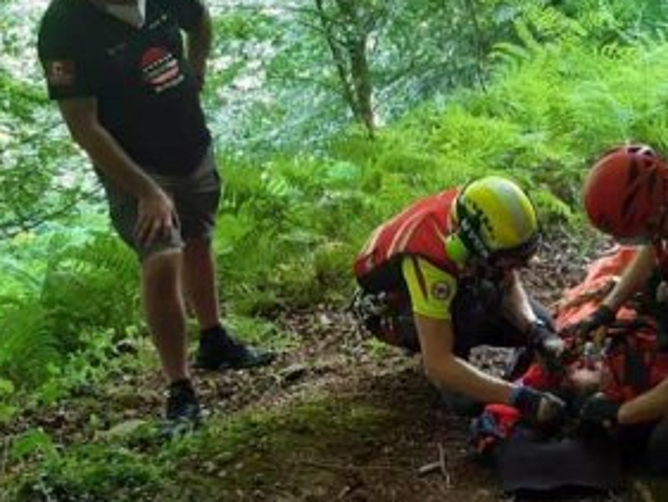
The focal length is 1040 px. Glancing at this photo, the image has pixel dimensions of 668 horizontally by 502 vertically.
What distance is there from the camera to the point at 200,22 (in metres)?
5.06

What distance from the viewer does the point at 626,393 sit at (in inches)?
165

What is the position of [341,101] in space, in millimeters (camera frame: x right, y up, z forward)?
(78, 1471, 10185)

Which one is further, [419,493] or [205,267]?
[205,267]

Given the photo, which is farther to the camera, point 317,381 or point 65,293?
point 65,293

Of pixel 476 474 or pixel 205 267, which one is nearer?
pixel 476 474

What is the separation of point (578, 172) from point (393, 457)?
394 cm

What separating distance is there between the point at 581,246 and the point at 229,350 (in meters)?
2.77

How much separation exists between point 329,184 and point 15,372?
2589 millimetres

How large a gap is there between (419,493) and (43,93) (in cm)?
404

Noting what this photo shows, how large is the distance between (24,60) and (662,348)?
6.90 meters

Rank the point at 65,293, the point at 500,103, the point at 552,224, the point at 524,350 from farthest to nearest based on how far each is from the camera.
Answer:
the point at 500,103 → the point at 552,224 → the point at 65,293 → the point at 524,350

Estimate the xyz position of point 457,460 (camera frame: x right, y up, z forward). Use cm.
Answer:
(52, -88, 437)

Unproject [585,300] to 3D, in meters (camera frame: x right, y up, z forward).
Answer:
(1.25, -0.25, 5.05)

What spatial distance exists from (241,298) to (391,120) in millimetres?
4636

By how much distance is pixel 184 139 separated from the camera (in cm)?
495

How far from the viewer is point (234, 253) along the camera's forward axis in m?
6.79

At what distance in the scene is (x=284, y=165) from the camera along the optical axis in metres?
7.63

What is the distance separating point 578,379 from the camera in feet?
14.3

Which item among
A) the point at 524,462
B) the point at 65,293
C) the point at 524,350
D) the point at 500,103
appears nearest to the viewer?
the point at 524,462

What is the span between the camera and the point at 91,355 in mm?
5959

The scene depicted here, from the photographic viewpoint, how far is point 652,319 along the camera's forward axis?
4.41 m

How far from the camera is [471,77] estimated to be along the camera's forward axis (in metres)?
10.6
